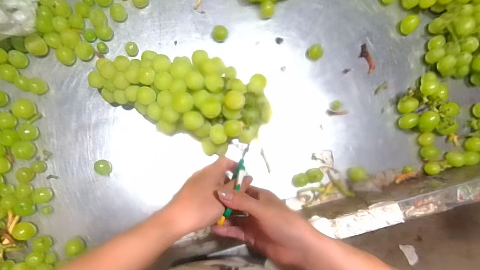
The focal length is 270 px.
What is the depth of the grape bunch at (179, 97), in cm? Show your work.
Edges: (101, 58), (257, 135)
Physical span ≈ 24.0 cm
Span in pixels = √((257 − 101)² + (135 − 58)²) = 174 px
Depth = focal length × physical span ÷ span in pixels = 270 × 24.0 ÷ 174 = 37.2 cm
